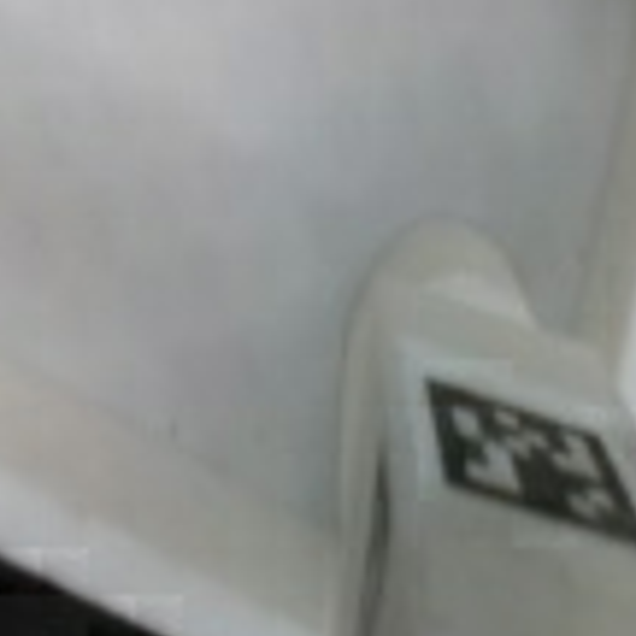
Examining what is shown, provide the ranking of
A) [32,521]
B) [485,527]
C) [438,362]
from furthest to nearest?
[32,521], [438,362], [485,527]

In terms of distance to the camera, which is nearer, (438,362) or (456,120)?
(438,362)

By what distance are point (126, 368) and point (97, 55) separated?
0.092ft

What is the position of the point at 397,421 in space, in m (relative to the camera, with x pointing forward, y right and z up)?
(0.088, 0.007, -0.005)

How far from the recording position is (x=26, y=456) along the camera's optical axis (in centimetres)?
13.9

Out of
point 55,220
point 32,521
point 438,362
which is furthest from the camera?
point 55,220

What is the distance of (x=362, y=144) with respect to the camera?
15.1 cm

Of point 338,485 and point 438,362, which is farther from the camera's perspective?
point 338,485

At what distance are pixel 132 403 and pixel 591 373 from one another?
0.08 m

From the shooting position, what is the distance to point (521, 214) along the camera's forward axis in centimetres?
15.1

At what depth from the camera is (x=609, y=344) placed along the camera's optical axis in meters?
0.14

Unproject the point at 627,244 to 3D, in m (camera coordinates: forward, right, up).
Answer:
(0.135, 0.046, 0.006)

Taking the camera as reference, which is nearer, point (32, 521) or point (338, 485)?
point (32, 521)

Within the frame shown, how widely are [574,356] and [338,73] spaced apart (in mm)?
50

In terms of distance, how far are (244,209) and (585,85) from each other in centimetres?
5.6

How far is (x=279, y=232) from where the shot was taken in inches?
6.03

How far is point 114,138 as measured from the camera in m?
0.15

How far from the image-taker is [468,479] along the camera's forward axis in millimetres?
79

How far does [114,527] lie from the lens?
0.13m

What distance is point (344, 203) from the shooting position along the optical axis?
0.15 m

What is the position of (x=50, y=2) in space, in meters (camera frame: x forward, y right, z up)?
(0.150, -0.040, 0.027)

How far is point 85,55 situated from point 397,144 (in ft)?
0.16
